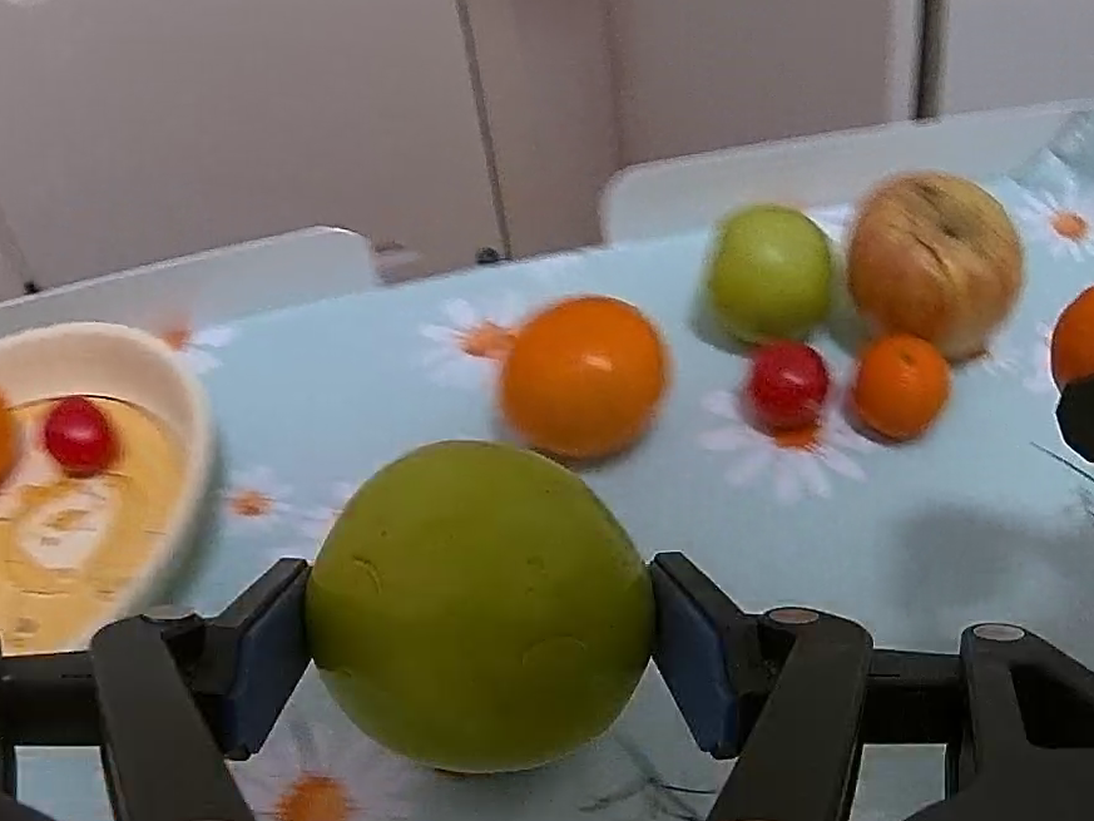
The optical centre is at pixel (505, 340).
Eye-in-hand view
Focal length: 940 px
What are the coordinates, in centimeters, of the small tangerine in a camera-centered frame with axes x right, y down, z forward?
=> (14.3, 0.7, 29.7)
